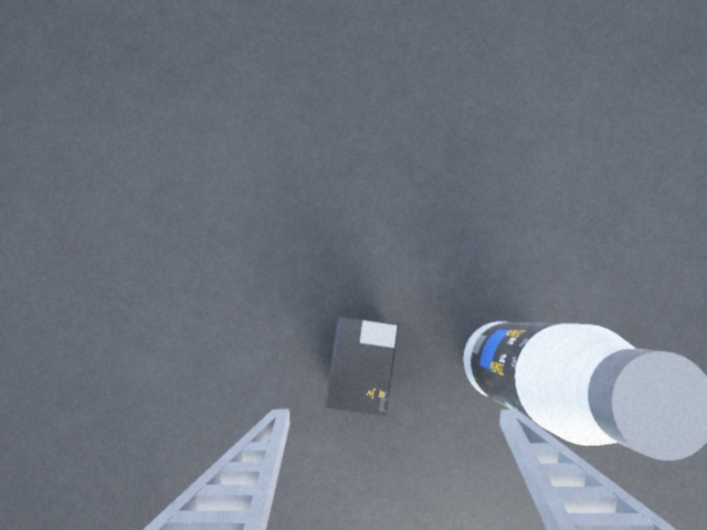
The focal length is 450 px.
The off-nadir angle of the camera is 7°.
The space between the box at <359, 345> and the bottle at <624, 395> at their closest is 0.047 m.
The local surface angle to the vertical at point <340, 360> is 90°.
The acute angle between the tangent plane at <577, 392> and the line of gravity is 19°.
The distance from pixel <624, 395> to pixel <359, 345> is 0.099 m.
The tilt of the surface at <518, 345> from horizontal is 90°.
